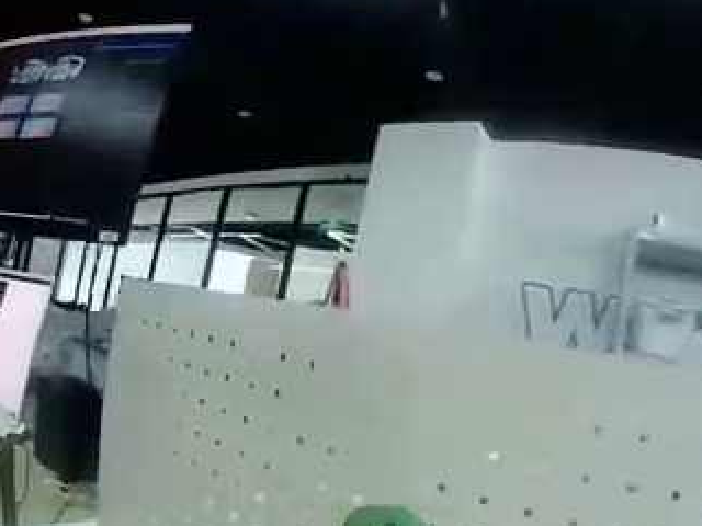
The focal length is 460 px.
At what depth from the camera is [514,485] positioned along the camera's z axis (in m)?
0.212

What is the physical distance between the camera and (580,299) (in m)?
2.416

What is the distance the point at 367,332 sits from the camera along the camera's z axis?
0.918ft

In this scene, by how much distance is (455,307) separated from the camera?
2.574 meters

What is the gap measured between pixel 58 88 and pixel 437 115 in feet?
8.995

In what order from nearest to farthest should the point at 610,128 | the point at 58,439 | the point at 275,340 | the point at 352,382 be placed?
1. the point at 352,382
2. the point at 275,340
3. the point at 58,439
4. the point at 610,128

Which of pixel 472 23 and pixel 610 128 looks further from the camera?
pixel 610 128

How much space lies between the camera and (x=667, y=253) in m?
1.818

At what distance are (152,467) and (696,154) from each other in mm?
3064

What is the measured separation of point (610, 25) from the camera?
1859mm

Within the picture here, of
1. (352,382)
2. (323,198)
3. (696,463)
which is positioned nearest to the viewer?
(696,463)

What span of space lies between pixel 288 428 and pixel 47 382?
2544 millimetres

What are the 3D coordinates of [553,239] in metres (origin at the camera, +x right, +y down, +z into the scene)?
(1.199, -0.168, 2.584)

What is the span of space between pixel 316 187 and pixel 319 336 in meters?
4.042

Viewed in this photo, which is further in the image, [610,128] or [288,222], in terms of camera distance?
[288,222]

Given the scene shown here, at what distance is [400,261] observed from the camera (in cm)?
281.8

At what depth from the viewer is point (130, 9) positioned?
7.851ft

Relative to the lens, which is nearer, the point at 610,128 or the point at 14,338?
the point at 14,338

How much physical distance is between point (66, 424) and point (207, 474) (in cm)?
235.2

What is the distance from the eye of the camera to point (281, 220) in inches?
172.28

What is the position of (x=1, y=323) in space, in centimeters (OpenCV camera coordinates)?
(-60.2, 7.3, 62.6)

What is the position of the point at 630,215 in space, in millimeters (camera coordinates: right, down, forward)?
(1626, -338, 2374)

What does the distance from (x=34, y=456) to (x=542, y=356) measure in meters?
2.829
